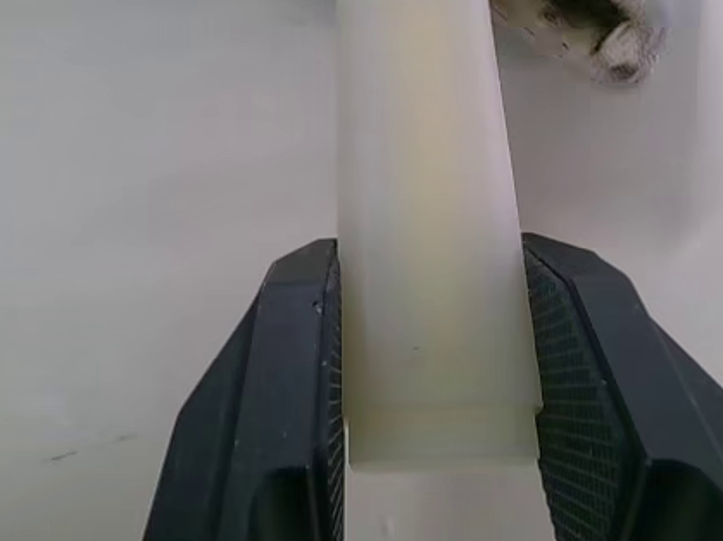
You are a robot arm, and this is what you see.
the point at (x=687, y=540)-the point at (x=484, y=49) closer to camera ... the point at (x=687, y=540)
the point at (x=254, y=338) or the point at (x=446, y=133) farther away ... the point at (x=446, y=133)
nearer the camera, the point at (x=364, y=114) or the point at (x=249, y=431) ... the point at (x=249, y=431)
camera range to the point at (x=282, y=369) ... 2.7 inches
est. distance the point at (x=364, y=114) to the point at (x=484, y=49) ... 0.8 inches
direct distance the point at (x=254, y=338)–the point at (x=687, y=540) ... 1.7 inches
